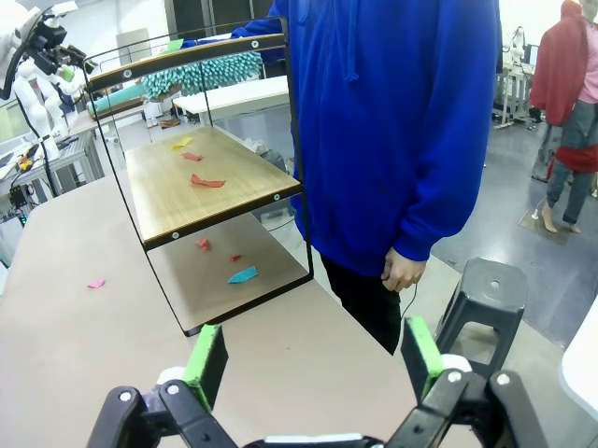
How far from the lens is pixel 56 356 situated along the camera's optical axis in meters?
0.40

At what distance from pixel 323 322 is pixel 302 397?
0.12 m

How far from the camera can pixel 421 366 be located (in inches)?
4.30

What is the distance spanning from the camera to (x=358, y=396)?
341mm

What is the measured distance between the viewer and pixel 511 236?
5.819ft

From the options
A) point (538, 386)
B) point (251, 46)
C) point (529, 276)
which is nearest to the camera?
point (251, 46)

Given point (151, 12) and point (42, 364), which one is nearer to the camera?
point (42, 364)

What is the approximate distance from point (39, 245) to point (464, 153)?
3.083 ft

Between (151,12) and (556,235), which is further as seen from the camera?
(151,12)

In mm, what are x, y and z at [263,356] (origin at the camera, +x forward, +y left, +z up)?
(400, 46, -155)

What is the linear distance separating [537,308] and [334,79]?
149.4 centimetres

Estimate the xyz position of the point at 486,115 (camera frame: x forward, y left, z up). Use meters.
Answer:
(0.398, -0.259, 0.163)

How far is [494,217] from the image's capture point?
196.1cm

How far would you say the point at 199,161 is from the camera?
52.0 cm

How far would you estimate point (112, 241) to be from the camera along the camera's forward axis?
65.6 cm

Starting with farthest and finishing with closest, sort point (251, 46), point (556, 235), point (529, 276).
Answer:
point (556, 235) > point (529, 276) > point (251, 46)

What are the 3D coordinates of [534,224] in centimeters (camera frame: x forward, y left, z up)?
(183.6, -154.4, 5.2)

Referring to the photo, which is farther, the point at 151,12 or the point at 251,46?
the point at 151,12

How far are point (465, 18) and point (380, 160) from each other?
0.824ft

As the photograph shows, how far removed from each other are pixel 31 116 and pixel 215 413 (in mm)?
2366

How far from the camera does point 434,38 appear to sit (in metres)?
0.38

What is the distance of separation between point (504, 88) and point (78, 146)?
4.64 m

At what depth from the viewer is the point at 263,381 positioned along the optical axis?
36.9 cm
